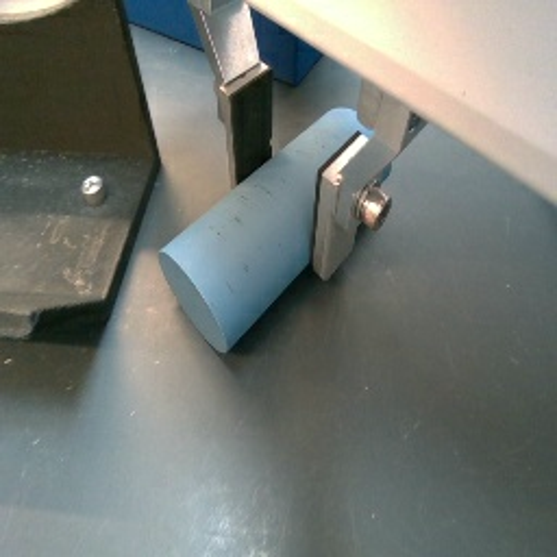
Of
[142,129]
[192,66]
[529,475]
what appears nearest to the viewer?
[529,475]

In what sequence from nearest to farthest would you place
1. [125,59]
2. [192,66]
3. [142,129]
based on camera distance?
[125,59]
[142,129]
[192,66]

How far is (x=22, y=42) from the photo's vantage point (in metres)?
0.148

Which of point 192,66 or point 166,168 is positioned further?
point 192,66

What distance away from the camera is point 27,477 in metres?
0.111

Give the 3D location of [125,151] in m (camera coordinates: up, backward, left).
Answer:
(0.050, -0.178, 0.077)

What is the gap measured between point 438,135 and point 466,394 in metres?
0.123

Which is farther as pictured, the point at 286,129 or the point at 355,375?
the point at 286,129

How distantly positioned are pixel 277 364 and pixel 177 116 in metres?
0.142

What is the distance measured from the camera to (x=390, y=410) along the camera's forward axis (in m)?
0.120

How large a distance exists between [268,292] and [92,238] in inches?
3.40

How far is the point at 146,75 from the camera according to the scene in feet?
0.770

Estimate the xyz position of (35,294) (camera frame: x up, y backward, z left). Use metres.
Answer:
(-0.005, -0.135, 0.095)

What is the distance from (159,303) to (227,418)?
0.161ft

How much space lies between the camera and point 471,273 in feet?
0.487

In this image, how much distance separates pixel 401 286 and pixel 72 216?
0.152 meters

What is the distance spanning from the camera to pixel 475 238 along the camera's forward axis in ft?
0.519

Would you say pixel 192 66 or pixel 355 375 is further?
pixel 192 66

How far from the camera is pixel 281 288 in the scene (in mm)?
131

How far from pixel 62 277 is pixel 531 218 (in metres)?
0.217

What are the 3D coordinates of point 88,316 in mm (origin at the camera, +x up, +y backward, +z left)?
(-11, -126, 69)

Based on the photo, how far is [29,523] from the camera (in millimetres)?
105

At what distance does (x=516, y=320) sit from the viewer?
0.448 ft
